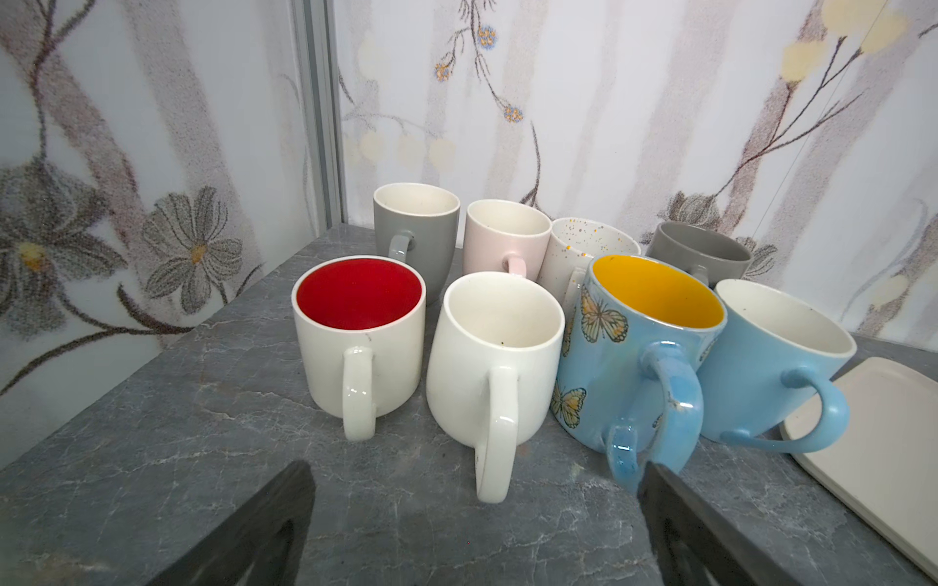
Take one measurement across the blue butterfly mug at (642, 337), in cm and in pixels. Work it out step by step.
Actual span ≈ 13.8 cm
Opposite edges: (611, 471), (660, 262)
Span in pixels = √((660 − 611)² + (471 − 262)²) = 215 px
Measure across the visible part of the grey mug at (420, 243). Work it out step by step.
Actual span ≈ 7.1 cm
Opposite edges: (375, 238), (454, 247)
Span in pixels = √((454 − 375)² + (247 − 238)²) = 80 px
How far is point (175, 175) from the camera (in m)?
0.28
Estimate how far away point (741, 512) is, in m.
0.21
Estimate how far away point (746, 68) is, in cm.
35.6
